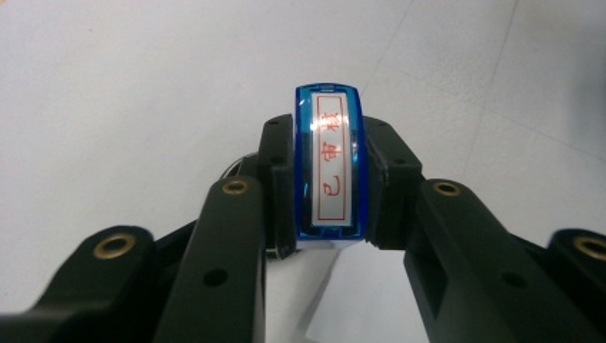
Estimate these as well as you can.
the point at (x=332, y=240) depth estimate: 10 cm
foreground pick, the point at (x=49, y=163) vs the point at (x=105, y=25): the point at (x=49, y=163)
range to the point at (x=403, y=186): 9 cm
